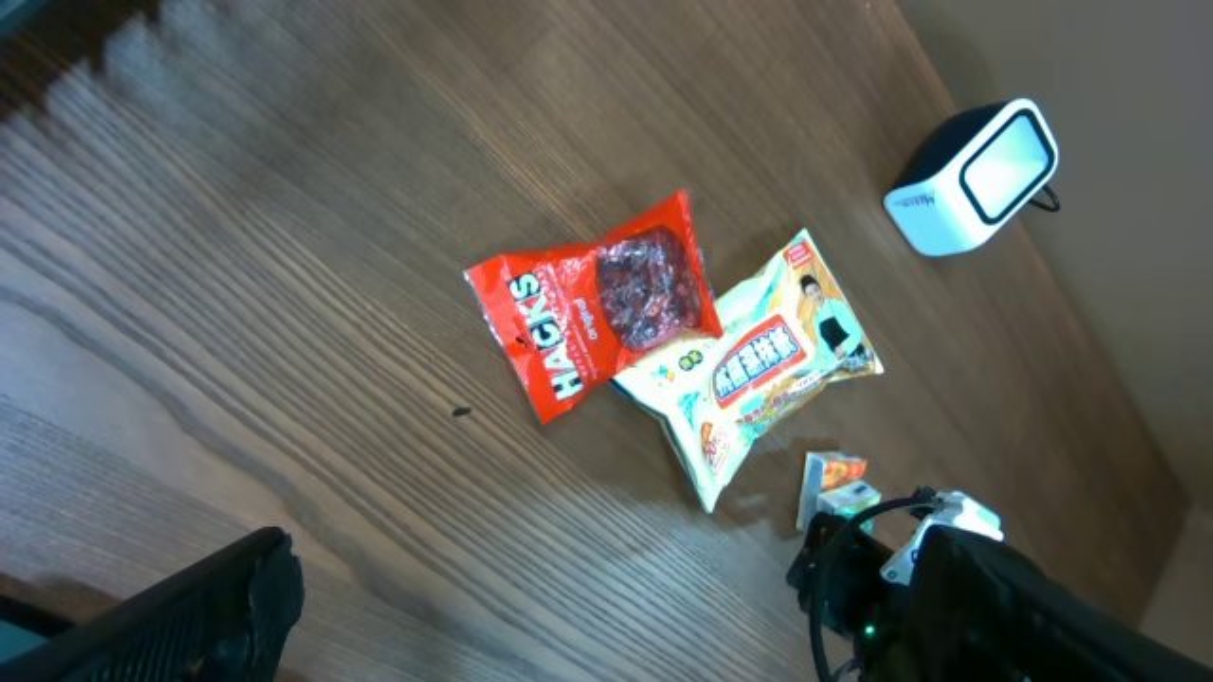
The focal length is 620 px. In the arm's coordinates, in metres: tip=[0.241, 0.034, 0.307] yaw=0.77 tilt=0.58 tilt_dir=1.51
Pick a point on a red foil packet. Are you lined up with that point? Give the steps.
Red foil packet: pixel (588, 304)
Where the gripper would land: (380, 358)
Offset right in the image ~ 0.128 m
Offset up in the image ~ 0.036 m
Image right, in the arm's axes = (cos(yaw), sin(yaw)) = (cos(0.77), sin(0.77)) = (0.718, 0.696)
Image up, in the arm's axes = (-sin(yaw), cos(yaw)) = (-0.696, 0.718)
Move = offset right * image right + offset up * image up = 0.128 * (0.718, 0.696) + 0.036 * (-0.696, 0.718) = (0.067, 0.115) m
Target = tip + move = (0.241, 0.034) + (0.067, 0.115) = (0.308, 0.149) m
Distance to move = sqrt(0.067**2 + 0.115**2) = 0.133 m
Lined up (within 0.02 m)? 0.133 >= 0.02, so no
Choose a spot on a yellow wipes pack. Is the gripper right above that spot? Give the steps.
Yellow wipes pack: pixel (723, 385)
Where the gripper would land: (380, 358)
Offset right in the image ~ 0.244 m
Offset up in the image ~ -0.026 m
Image right, in the arm's axes = (cos(yaw), sin(yaw)) = (cos(0.77), sin(0.77)) = (0.718, 0.696)
Image up, in the arm's axes = (-sin(yaw), cos(yaw)) = (-0.696, 0.718)
Move = offset right * image right + offset up * image up = 0.244 * (0.718, 0.696) + (-0.026) * (-0.696, 0.718) = (0.193, 0.151) m
Target = tip + move = (0.241, 0.034) + (0.193, 0.151) = (0.434, 0.185) m
Distance to move = sqrt(0.193**2 + 0.151**2) = 0.245 m
Lined up (within 0.02 m)? 0.245 >= 0.02, so no
